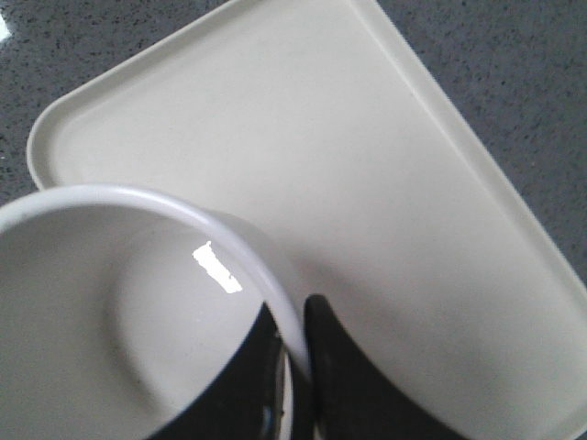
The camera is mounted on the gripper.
the spot at pixel <202, 409> camera depth: 0.069 metres
the spot at pixel <19, 16> camera depth: 0.272 metres
the spot at pixel <189, 215> camera depth: 0.094 metres
the spot at pixel <515, 269> camera depth: 0.250 metres
